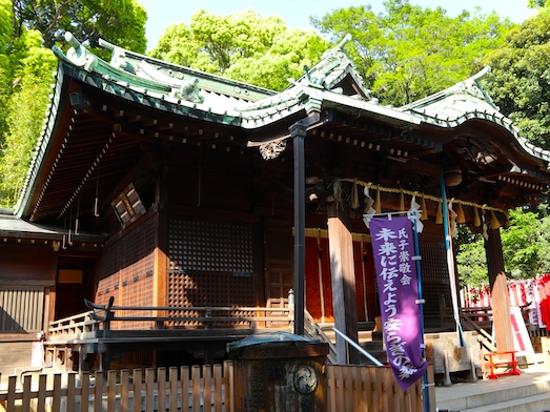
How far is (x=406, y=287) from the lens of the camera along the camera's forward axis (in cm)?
546

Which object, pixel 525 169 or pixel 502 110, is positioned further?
pixel 502 110

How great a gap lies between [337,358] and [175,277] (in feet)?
11.2

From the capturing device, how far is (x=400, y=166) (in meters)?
9.67

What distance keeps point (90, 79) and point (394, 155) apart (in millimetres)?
5177

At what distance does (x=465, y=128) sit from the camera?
8.64 meters

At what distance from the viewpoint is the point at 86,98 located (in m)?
6.66

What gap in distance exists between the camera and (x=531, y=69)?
24744 millimetres

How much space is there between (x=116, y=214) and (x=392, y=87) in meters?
20.6

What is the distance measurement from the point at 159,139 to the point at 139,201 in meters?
2.55

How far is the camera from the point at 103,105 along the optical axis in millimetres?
6786

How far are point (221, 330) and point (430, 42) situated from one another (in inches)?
1113

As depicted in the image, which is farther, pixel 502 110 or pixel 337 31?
pixel 337 31

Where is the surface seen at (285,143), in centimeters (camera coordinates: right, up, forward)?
(17, 97, 752)

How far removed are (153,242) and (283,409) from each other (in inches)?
242

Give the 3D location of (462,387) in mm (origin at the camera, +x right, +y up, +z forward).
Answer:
(3094, -2997, 7843)

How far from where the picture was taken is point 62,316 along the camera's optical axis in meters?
16.6

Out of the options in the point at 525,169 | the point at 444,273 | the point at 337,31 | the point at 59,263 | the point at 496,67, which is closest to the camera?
the point at 525,169

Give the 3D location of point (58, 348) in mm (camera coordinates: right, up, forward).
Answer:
(-5350, -3528, 12184)

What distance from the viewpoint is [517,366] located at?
10.1 metres

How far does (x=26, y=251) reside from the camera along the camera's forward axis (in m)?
13.8

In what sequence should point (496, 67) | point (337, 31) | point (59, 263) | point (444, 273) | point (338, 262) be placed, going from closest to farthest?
point (338, 262), point (444, 273), point (59, 263), point (496, 67), point (337, 31)

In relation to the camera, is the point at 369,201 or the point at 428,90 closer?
the point at 369,201
